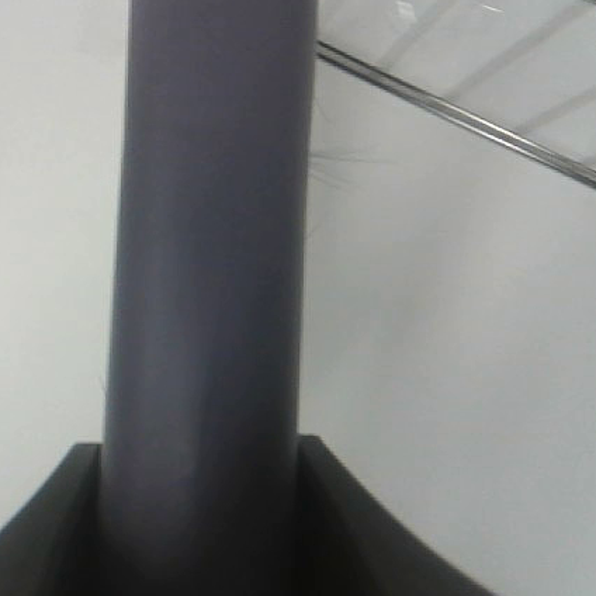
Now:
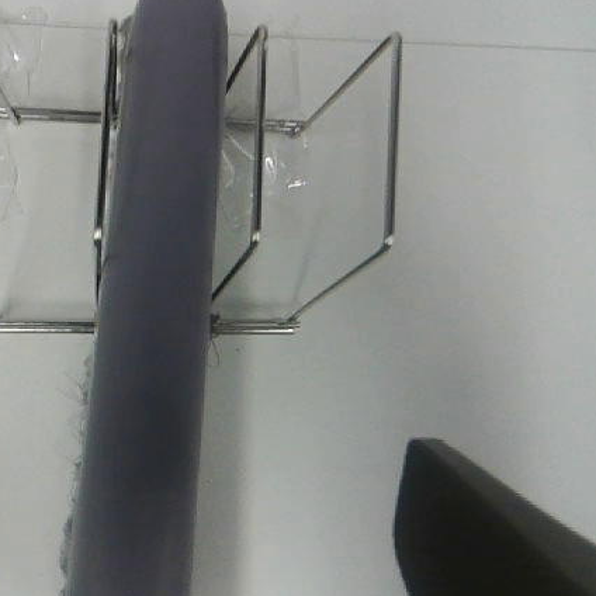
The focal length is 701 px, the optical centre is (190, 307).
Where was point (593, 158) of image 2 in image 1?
out of view
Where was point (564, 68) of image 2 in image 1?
out of view
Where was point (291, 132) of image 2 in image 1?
out of view
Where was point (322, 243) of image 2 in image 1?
out of view
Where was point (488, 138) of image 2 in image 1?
out of view
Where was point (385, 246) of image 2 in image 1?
out of view
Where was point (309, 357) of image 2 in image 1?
out of view
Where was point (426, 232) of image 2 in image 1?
out of view
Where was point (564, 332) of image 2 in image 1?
out of view
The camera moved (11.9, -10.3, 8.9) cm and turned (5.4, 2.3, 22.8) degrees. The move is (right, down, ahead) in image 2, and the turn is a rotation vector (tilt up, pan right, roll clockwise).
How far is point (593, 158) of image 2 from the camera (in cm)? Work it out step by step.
Match in image 1: out of view, so can't triangulate
Estimated depth ≈ 30.1 cm
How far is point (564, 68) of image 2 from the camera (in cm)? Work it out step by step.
Match in image 1: out of view, so can't triangulate
Estimated depth ≈ 30.4 cm
